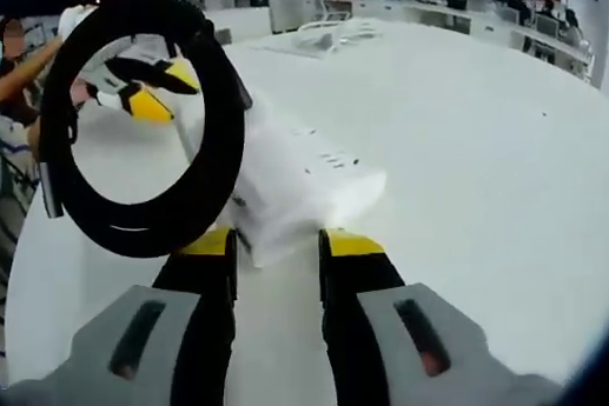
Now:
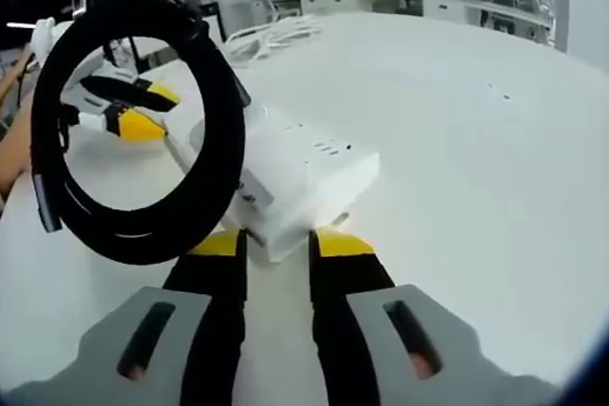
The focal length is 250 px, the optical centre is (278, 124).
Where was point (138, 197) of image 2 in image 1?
hidden
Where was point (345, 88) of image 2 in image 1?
[414, 87]
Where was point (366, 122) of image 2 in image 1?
[436, 116]
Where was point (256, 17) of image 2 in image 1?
[305, 14]
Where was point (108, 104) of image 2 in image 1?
moved
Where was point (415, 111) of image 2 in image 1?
[472, 113]
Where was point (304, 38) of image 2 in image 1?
[367, 39]
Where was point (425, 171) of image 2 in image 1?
[484, 157]
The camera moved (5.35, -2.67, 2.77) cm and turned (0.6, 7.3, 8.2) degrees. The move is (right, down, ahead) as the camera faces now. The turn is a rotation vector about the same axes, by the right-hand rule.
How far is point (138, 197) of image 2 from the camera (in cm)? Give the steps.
Match in image 1: hidden, so can't triangulate
Estimated depth ≈ 17.9 cm
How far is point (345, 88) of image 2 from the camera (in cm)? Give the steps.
Match in image 1: (414, 87)
Lens distortion: too large to triangulate
Estimated depth ≈ 28.7 cm
